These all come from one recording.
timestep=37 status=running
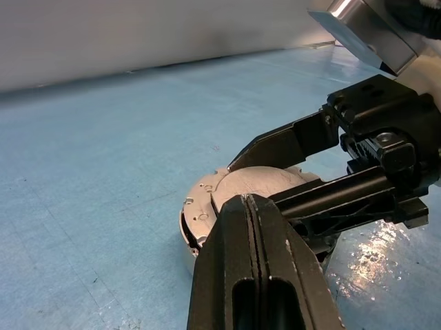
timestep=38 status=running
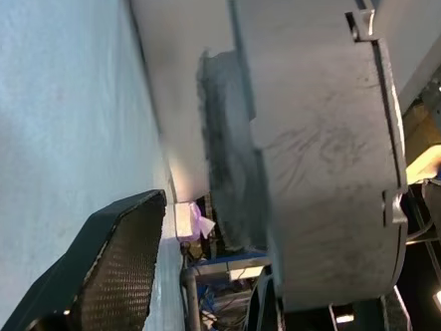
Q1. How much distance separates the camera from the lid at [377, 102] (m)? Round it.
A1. Estimated at 0.08 m.

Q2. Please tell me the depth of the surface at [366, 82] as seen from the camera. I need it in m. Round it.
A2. The depth is 0.08 m.

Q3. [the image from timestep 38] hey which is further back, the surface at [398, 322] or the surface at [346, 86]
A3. The surface at [398, 322] is deeper.

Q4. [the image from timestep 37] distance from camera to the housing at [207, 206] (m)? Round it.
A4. Maybe 0.15 m.

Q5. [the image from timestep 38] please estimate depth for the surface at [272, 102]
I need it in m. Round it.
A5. 0.08 m or so.

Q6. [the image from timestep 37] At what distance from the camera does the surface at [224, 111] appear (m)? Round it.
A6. Maybe 0.39 m.

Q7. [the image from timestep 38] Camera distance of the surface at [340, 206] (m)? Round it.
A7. About 0.08 m.

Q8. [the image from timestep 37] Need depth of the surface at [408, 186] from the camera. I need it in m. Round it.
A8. Depth: 0.11 m.

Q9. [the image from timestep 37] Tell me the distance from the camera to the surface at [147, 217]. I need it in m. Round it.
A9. About 0.21 m.

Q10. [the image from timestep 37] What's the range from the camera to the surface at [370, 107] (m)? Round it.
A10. I'd estimate 0.12 m.

